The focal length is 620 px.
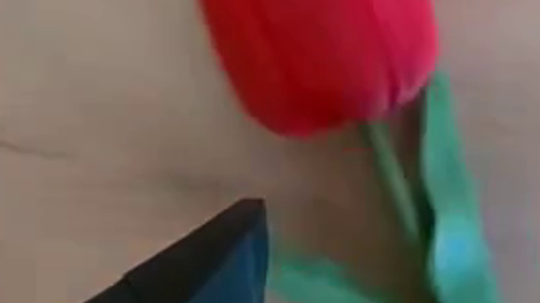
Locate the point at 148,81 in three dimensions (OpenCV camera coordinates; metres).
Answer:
(-0.025, -0.015, 0.133)

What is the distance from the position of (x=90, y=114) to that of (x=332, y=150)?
0.052 m

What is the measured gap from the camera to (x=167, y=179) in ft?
0.452

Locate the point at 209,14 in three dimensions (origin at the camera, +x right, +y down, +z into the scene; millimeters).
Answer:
(-10, -24, 108)

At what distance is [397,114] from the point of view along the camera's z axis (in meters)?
0.125

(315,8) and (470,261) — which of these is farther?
(470,261)

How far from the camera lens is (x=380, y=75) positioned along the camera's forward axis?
101 mm

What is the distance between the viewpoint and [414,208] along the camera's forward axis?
0.423ft

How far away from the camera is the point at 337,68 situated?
0.100m

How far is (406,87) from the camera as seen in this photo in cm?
10.4

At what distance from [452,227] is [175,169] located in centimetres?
6.0

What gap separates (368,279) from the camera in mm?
136

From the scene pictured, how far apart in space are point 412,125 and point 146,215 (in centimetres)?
6.1

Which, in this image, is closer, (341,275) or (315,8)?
(315,8)

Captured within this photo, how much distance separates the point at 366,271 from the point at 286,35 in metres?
0.060

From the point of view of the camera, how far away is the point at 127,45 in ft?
0.431

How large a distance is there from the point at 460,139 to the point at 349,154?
0.076ft

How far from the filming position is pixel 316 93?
0.104m

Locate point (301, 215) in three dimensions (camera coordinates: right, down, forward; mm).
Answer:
(7, 14, 135)

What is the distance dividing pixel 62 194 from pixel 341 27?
0.077 meters
